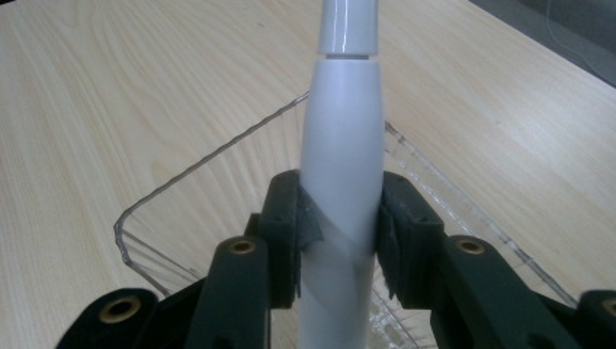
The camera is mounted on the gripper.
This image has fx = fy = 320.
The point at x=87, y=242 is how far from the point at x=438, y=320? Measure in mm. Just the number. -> 219
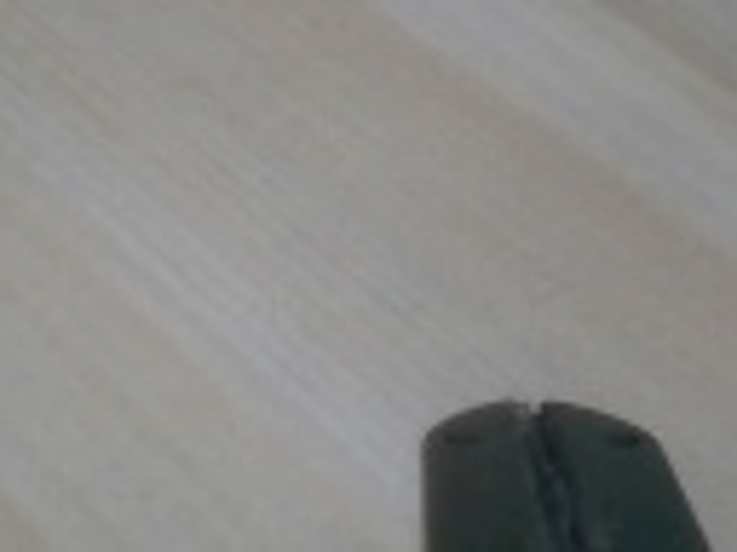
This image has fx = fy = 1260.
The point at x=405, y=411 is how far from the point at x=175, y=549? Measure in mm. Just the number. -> 31
